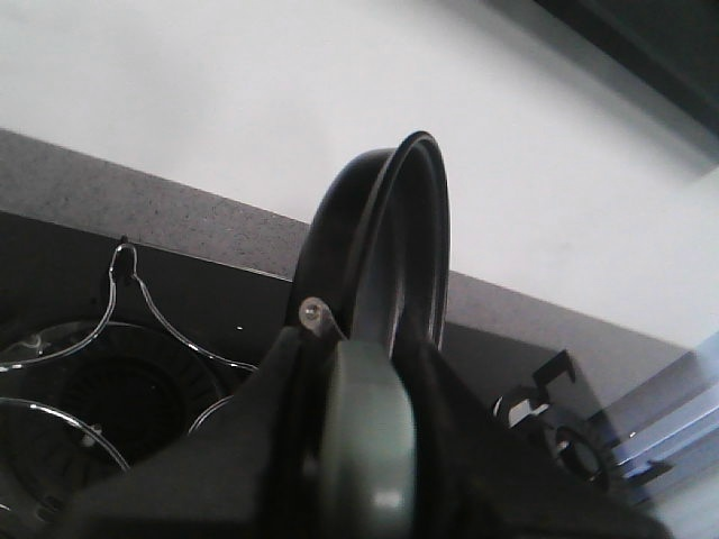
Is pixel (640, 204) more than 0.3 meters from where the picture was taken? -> Yes
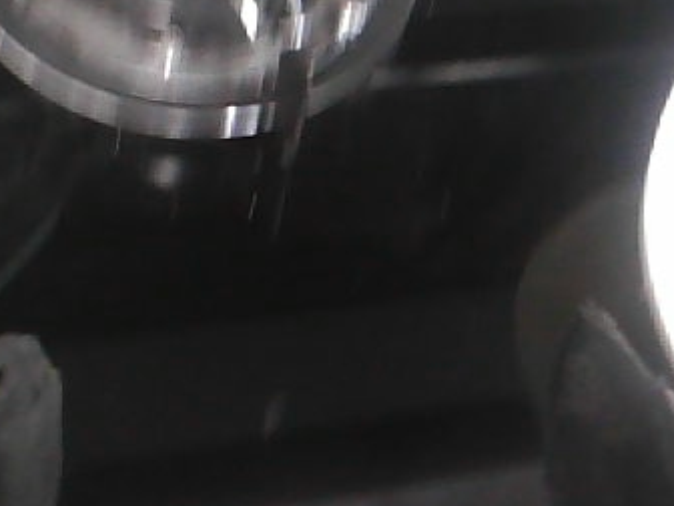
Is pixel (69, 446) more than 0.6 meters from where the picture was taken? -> No
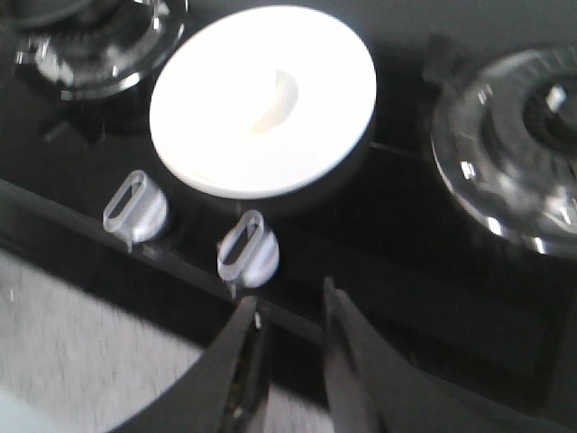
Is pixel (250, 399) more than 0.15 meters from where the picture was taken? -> No
